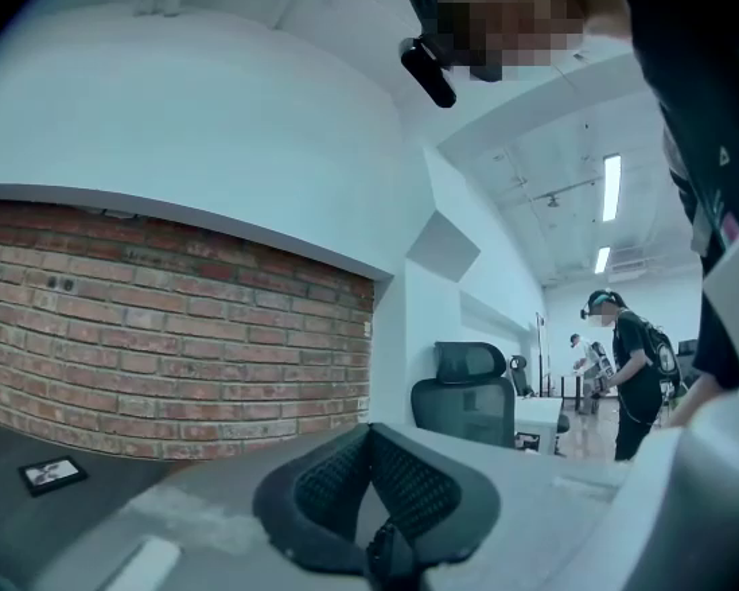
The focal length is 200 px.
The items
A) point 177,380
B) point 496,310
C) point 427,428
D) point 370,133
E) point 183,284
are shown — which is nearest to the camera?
point 177,380

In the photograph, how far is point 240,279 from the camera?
559 mm

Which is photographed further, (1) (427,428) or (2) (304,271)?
(2) (304,271)

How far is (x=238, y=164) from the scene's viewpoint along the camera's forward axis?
1.569ft

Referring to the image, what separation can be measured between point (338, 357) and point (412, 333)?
0.938ft

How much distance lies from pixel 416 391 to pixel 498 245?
2.131 m

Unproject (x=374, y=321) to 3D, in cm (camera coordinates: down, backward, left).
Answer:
(10.7, -84.2, -2.3)

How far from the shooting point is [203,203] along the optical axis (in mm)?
406

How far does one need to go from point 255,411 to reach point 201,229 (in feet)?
1.908

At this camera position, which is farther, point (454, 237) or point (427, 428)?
point (454, 237)

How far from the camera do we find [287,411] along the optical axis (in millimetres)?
551

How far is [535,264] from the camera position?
3706 mm

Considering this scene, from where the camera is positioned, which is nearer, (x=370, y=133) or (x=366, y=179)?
(x=366, y=179)

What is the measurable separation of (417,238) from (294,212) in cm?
44.6

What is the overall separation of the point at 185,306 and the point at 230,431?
0.383 metres

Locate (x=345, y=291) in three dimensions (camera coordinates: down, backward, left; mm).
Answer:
(-17, -797, 96)

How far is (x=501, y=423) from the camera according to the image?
658 millimetres

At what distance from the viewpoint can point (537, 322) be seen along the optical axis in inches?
97.22

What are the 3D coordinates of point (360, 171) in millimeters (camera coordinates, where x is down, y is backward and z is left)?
(-523, -792, 36)

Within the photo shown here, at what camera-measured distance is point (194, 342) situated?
17.24 inches

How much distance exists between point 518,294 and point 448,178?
2.067 meters

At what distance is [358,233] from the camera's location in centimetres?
71.5

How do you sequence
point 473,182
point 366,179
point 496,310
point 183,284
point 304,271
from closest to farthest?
point 183,284
point 304,271
point 366,179
point 496,310
point 473,182
